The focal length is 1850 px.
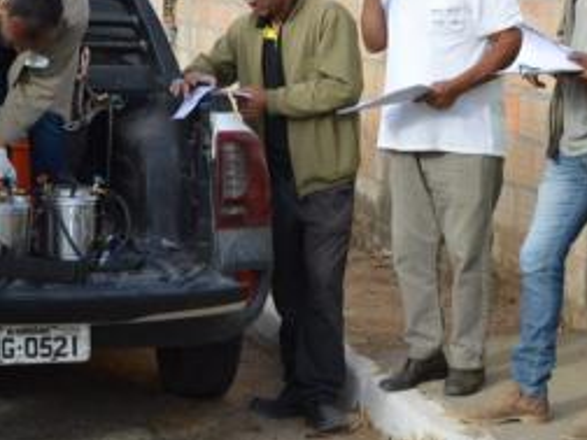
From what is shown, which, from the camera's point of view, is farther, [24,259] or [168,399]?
[168,399]

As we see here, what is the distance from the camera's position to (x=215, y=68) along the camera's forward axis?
7.25 metres

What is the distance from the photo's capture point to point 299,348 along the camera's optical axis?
712cm

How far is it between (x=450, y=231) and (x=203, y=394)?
1364mm

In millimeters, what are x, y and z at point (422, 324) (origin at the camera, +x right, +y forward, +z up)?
(496, 7110, -402)

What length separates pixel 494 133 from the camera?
6.72 metres

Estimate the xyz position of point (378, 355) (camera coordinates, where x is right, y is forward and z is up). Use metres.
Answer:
(0.36, 7.80, -0.57)

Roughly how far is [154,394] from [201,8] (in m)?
8.81

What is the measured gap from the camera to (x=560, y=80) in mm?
6441

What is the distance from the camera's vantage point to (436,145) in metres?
6.73

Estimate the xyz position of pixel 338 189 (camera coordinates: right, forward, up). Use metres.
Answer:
(0.17, 6.97, 0.11)

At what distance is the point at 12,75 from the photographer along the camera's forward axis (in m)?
6.99

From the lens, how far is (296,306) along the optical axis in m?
7.17

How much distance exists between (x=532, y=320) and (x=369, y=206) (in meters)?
4.93

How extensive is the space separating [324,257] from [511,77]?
229 cm

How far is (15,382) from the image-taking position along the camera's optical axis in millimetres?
7778

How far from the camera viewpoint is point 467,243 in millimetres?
6751

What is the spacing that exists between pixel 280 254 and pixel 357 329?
139 centimetres

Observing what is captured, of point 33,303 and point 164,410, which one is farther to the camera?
point 164,410

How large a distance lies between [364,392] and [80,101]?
1.60 m

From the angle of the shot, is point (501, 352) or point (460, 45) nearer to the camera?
point (460, 45)
